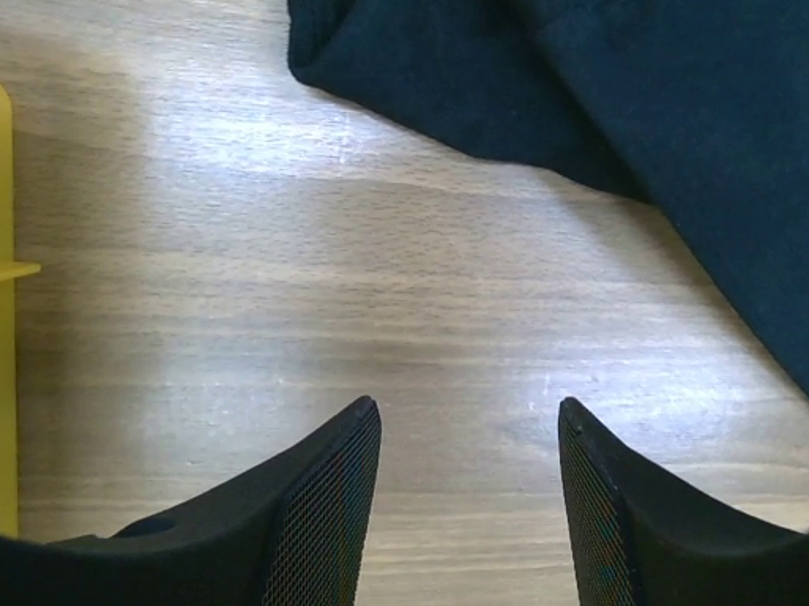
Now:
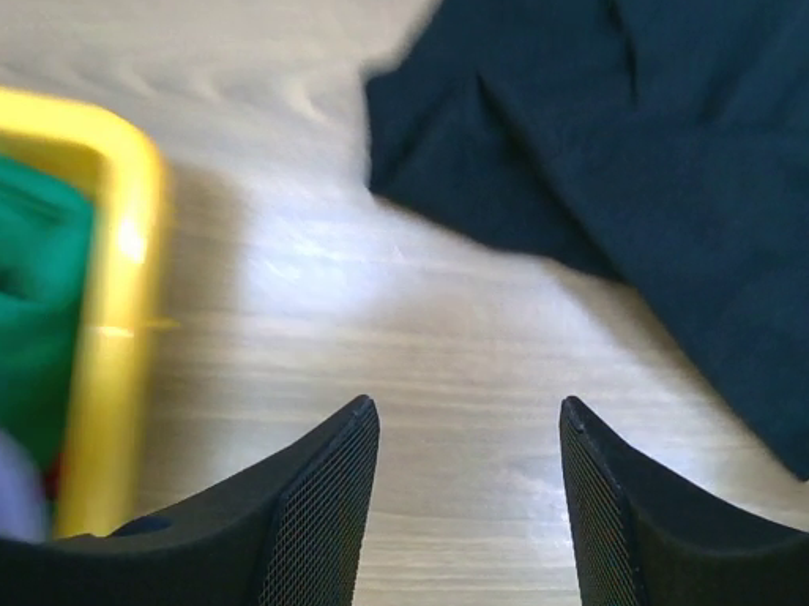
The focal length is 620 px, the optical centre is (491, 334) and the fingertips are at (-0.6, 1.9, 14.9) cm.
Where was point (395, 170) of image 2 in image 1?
[328, 39]
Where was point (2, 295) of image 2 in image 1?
out of view
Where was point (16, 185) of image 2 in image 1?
out of view
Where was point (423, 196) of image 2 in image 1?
[370, 81]
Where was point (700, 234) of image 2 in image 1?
[761, 132]
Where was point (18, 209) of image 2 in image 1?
out of view
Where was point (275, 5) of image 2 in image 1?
out of view
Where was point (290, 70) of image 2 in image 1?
out of view
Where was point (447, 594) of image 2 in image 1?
[424, 576]
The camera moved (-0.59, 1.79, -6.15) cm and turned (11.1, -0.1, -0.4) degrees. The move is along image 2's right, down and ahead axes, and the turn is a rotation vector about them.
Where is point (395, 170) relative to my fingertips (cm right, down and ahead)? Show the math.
In image 1: (328, 39)
Lens distortion: small
Corrected for the turn = (328, 39) rotated by (-11.1, 0.1, 0.4) degrees = (342, 175)
Parallax in x = 342 - 395 = -53 px
Pixels from centre = 342 - 491 = -149 px
Depth = (focal length · move right - pixels from centre · move ahead) / parallax = (620 · (-0.59) - (-149) · (-6.15)) / (-53) = (-365.8 - 916.35) / (-53) = -1282.15 / (-53) = 24.2 cm
Right of the camera = (x - centre x) · depth / focal length = (395 - 491) · 24.2 / 620 = -3.7 cm
Down from the camera = (y - centre y) · depth / focal length = (170 - 334) · 24.2 / 620 = -6.4 cm
Offset = (right, down, depth) - fingertips = (-3.7, -6.4, 24.2) - (-0.6, 1.9, 14.9) = (-3.1, -8.3, 9.3) cm
Between the fingers? no
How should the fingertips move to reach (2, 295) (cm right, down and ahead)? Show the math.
In image 1: out of view, so can't triangulate
Depth by eye ≈ 16.8 cm
Right of the camera ≈ -13.5 cm
Down from the camera ≈ -1.1 cm
Offset = (right, down, depth) - fingertips = (-13.5, -1.1, 16.8) - (-0.6, 1.9, 14.9) = (-12.9, -3.0, 1.9) cm
Between the fingers? no
